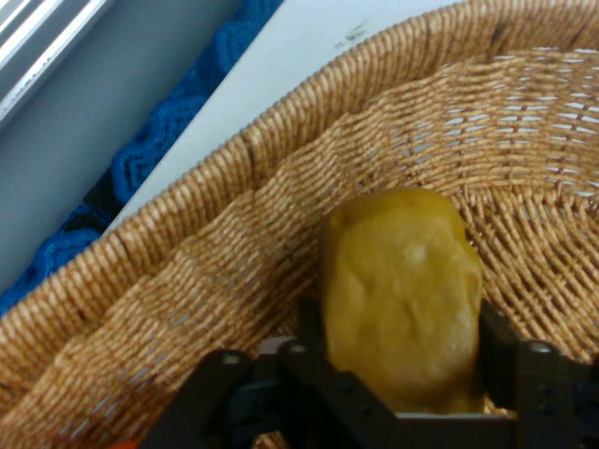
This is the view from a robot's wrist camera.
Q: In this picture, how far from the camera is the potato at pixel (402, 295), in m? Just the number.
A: 0.152
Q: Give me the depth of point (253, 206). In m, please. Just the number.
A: 0.200
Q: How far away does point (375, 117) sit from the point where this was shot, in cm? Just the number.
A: 20.8
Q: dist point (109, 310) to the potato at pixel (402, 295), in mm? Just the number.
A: 97
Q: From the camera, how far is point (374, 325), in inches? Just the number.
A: 6.0
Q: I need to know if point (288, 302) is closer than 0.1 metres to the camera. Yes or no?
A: no
